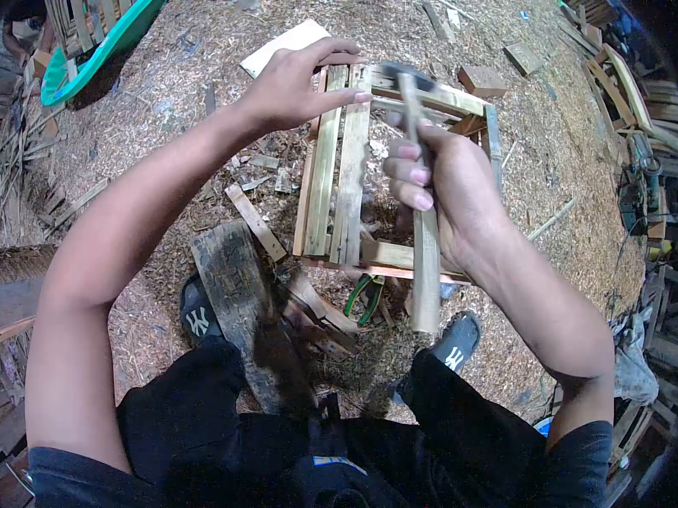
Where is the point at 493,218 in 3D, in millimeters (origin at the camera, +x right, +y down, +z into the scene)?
(106, -25, 155)

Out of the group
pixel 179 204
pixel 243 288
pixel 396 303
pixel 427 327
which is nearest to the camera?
pixel 427 327

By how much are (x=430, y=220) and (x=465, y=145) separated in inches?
2.49

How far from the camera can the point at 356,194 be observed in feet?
0.862

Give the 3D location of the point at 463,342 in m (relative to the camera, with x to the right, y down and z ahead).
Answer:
(0.281, 0.194, 0.509)

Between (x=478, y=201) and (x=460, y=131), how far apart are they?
0.278 metres

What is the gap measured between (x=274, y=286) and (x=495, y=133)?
1.505ft

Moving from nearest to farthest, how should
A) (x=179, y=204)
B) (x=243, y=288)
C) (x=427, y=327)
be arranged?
1. (x=427, y=327)
2. (x=179, y=204)
3. (x=243, y=288)

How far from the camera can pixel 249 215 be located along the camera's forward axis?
18.80 inches

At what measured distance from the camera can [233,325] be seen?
44.8cm

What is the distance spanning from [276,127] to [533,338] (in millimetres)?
315

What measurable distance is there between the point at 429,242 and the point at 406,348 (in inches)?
16.95

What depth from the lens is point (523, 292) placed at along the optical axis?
0.162 metres

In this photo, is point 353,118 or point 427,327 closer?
point 427,327

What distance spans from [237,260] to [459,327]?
482 millimetres

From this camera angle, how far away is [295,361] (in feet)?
1.648

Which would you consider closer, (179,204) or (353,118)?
(179,204)

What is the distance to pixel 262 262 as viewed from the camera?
49.1 centimetres

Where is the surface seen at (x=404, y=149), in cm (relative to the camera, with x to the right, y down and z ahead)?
(5.5, -8.7, 19.9)

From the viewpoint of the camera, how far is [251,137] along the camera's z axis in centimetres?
22.0

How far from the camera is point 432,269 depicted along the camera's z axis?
173 millimetres

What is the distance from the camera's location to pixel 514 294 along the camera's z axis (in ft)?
0.557

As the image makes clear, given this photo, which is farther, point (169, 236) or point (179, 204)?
point (169, 236)
